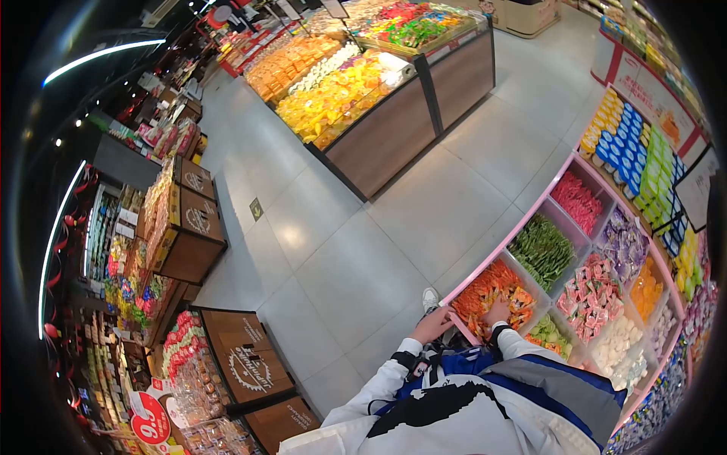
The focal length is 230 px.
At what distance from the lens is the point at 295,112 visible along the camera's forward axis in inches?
52.27

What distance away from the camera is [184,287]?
83.67 inches

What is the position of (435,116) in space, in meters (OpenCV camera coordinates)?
(0.444, -0.772, 1.442)

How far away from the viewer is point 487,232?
1411 mm

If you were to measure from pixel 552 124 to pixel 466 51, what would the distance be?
3.092 feet

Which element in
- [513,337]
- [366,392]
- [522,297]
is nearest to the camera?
[366,392]

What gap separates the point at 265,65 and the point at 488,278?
2288mm

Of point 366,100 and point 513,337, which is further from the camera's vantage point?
point 366,100

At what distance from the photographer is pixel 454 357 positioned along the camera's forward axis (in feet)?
1.43

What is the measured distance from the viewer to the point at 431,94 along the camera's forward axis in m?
1.24

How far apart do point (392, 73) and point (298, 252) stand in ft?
5.12

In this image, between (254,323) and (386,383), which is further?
(254,323)

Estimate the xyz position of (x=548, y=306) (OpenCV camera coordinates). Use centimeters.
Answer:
(54.1, 24.0, 53.0)

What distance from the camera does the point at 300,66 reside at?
138.1 cm

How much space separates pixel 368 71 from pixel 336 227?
1.19 metres

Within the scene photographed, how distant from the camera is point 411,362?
1.523 feet

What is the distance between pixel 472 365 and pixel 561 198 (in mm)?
696

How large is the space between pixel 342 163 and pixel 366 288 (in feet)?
2.79

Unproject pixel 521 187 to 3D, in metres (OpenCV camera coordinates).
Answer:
(1.054, -0.290, 1.376)

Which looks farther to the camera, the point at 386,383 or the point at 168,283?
the point at 168,283

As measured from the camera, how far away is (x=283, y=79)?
1.38 m

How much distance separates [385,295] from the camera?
4.915 ft

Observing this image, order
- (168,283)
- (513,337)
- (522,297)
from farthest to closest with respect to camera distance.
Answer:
(168,283) > (522,297) > (513,337)
